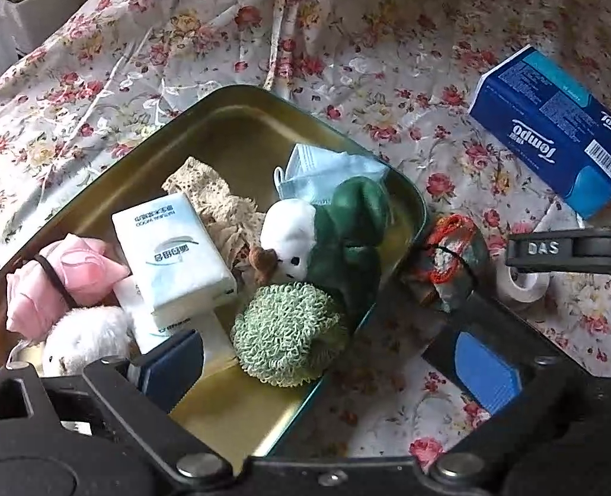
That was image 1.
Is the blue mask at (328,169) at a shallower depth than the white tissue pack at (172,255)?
No.

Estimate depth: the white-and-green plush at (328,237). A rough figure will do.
~25 centimeters.

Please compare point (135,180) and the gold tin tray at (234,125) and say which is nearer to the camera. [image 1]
Point (135,180).

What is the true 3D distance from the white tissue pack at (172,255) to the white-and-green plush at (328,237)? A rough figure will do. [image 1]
~9 centimeters.

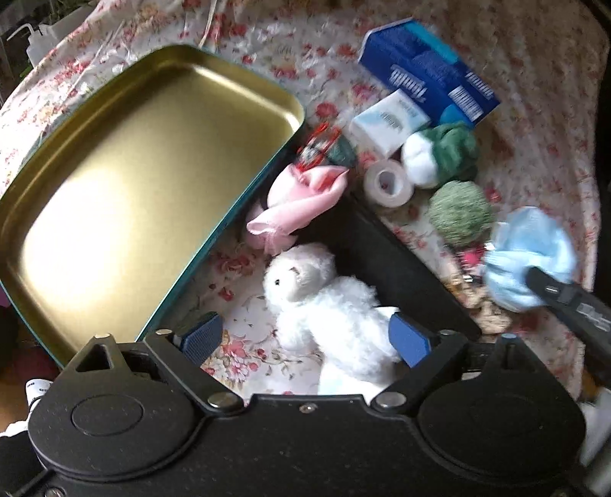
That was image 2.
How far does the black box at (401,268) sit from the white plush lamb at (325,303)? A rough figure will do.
~6 centimeters.

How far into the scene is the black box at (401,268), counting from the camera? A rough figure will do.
~20 centimeters.

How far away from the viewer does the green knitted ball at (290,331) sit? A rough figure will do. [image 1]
~23 centimeters.

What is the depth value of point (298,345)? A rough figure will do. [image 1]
~23 centimeters.

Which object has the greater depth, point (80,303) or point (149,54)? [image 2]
Point (149,54).

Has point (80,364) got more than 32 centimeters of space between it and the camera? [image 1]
No.

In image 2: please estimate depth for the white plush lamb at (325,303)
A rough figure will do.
~18 centimeters.

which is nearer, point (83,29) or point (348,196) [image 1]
Point (348,196).

